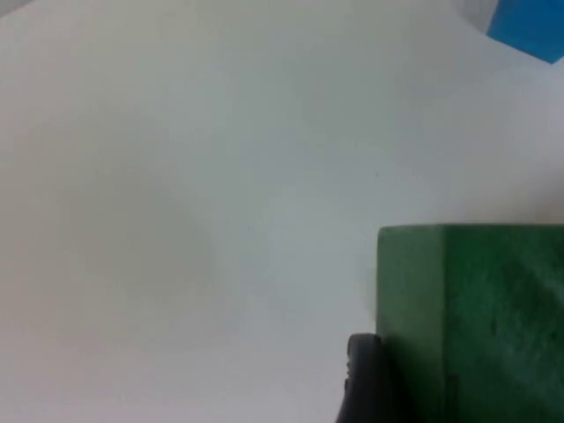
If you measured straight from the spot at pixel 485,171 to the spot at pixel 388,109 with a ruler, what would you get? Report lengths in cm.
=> 7.2
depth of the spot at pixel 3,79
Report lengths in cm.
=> 32.8
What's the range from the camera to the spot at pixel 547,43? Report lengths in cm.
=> 34.1
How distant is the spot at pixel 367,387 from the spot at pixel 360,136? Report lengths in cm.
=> 26.6
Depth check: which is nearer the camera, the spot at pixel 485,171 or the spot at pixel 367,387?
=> spot at pixel 367,387
